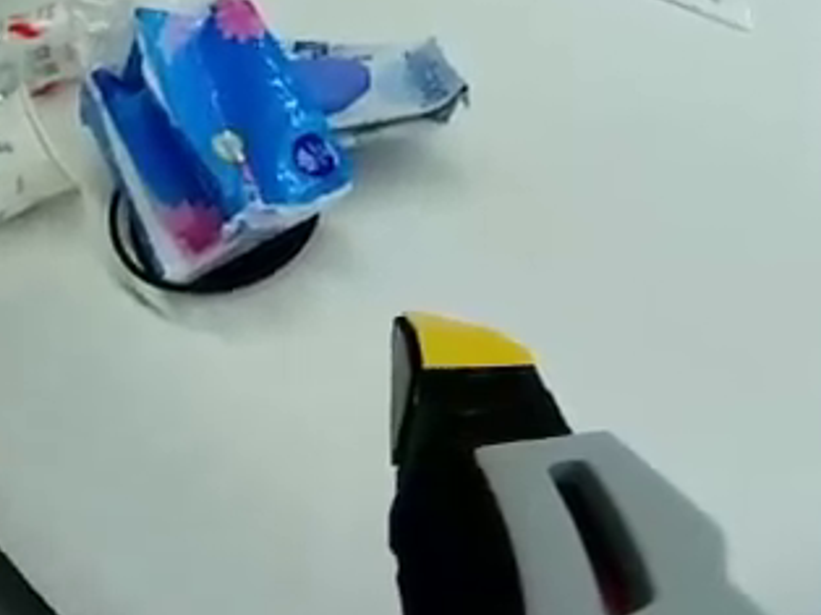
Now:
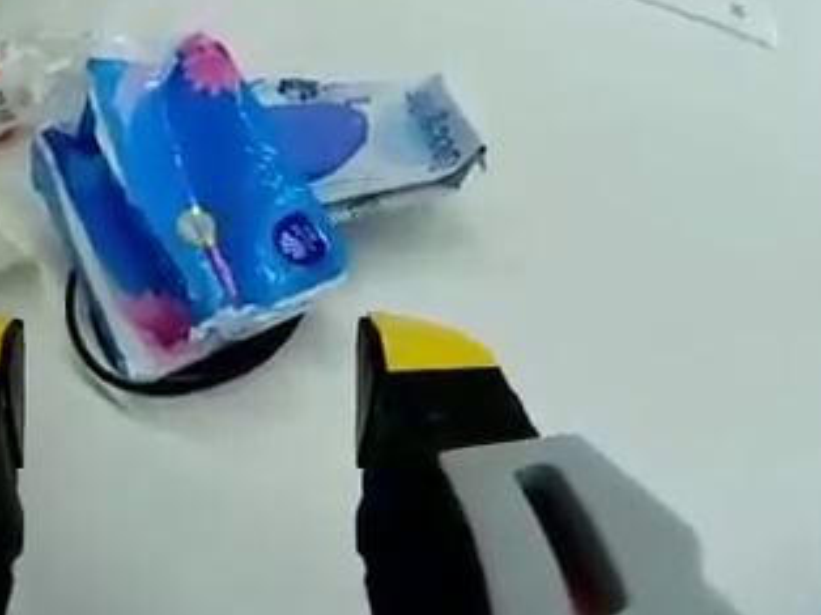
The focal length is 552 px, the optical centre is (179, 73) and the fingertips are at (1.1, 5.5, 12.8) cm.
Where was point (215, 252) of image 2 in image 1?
[244, 167]
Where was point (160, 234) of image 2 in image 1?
[198, 149]
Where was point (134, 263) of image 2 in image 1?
[173, 178]
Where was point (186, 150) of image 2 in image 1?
[220, 86]
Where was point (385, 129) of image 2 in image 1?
[386, 79]
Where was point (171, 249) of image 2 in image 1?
[207, 161]
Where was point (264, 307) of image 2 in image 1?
[286, 206]
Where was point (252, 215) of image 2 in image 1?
[274, 137]
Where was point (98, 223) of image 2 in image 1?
[141, 148]
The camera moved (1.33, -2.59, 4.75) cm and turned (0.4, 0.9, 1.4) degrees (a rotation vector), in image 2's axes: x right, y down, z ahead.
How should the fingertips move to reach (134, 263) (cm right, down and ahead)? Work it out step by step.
Match in image 1: (173, 178)
Lens distortion: too large to triangulate
Estimated depth ~ 22.3 cm
Right of the camera ~ -1.9 cm
Down from the camera ~ 8.0 cm
Offset = (right, down, depth) - fingertips = (-1.9, 8.0, 22.3) - (1.1, 5.5, 12.8) = (-3.0, 2.5, 9.5) cm
Would closing now pinch that exact spot? no
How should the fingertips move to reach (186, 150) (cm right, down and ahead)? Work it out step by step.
Match in image 1: (220, 86)
Lens distortion: small
With the camera's turn undone = (220, 86) rotated by (-0.4, -0.9, -1.4) degrees = (212, 89)
Disparity in y = 89 - 150 = -61 px
Pixels from centre = 89 - 73 = 16 px
Depth = (focal length * move down - pixels from centre * move ahead) / disparity = (552 * (-2.59) - 16 * 4.75) / (-61) = (-1429.68 - 76) / (-61) = -1505.68 / (-61) = 24.7 cm
Right of the camera = (x - centre x) * depth / focal length = (186 - 179) * 24.7 / 552 = 0.3 cm
Down from the camera = (y - centre y) * depth / focal length = (150 - 73) * 24.7 / 552 = 3.4 cm
Offset = (right, down, depth) - fingertips = (0.3, 3.4, 24.7) - (1.1, 5.5, 12.8) = (-0.8, -2.1, 11.9) cm
Would closing now pinch that exact spot? no
